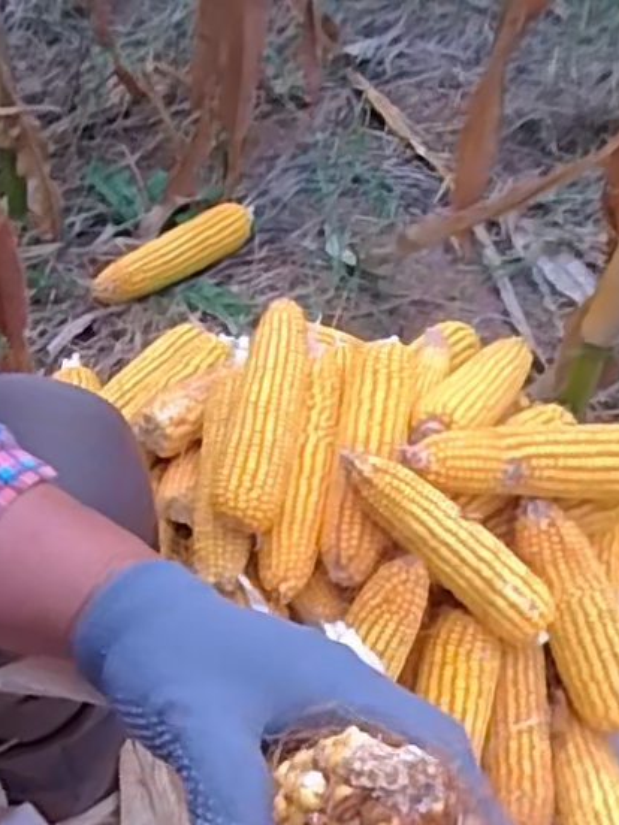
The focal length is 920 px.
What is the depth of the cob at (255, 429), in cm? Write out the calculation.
Edge pixels: (292, 299), (240, 526)
Physical size ≈ 19.0 cm
Size in pixels = √((292 − 240)² + (526 − 299)²) = 233 px
Distance = focal length × physical size ÷ size in pixels = 920 × 19.0 ÷ 233 = 75.0 cm
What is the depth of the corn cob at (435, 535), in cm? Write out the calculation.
Edge pixels: (342, 451), (547, 639)
Physical size ≈ 21.3 cm
Size in pixels = √((547 − 342)² + (639 − 451)²) = 278 px
Distance = focal length × physical size ÷ size in pixels = 920 × 21.3 ÷ 278 = 70.5 cm
